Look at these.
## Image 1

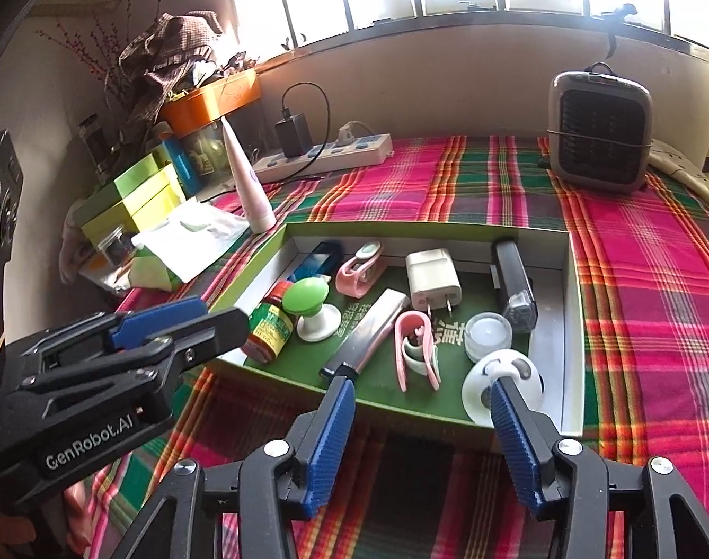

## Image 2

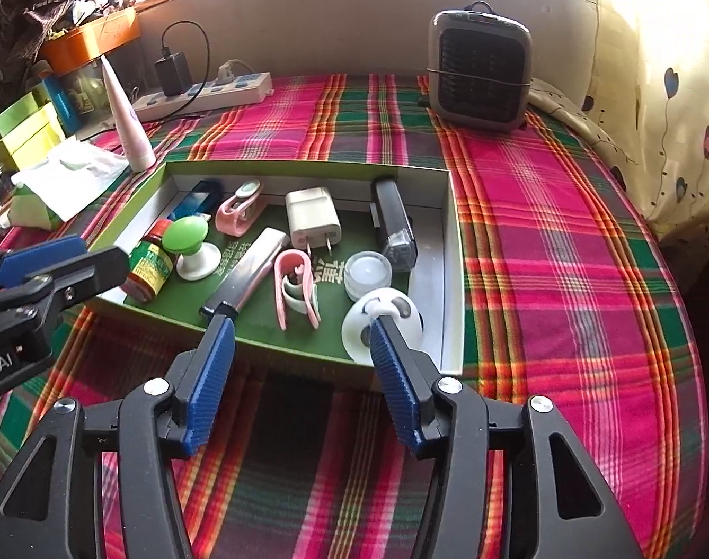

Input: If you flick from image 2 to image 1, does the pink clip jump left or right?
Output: Right.
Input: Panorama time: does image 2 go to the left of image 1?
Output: No.
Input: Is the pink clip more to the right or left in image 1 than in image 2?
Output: Right.
